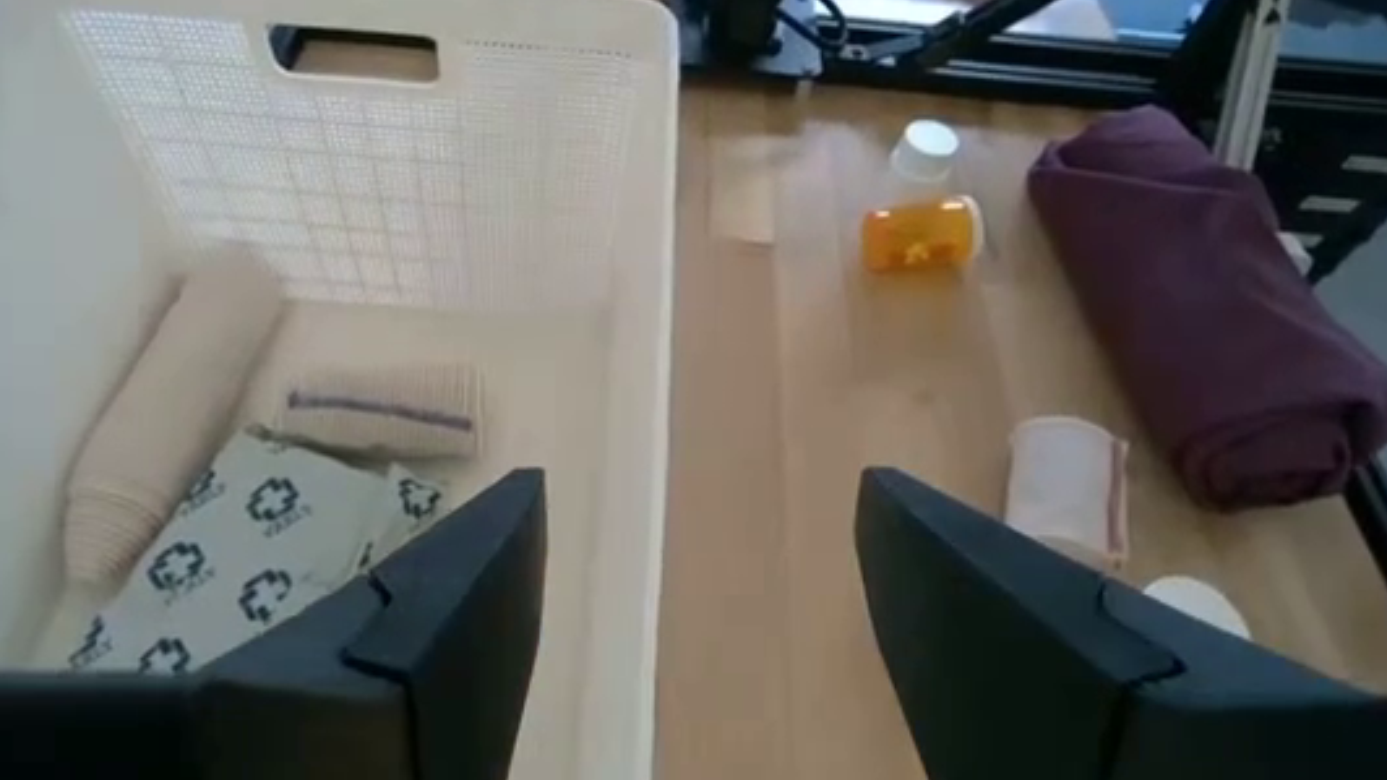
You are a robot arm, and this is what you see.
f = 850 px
Q: Suppose the white roll near (1062,507) and the beige roll near (155,442) swapped spots. In the image, which side of the white roll near (1062,507) would the beige roll near (155,442) then be on: left or right? Answer in JSON.
A: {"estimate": "right"}
Q: Which direction of camera yaw, right or left, would take the white roll near (1062,507) farther from the middle of the image? Answer in JSON.
A: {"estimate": "left"}
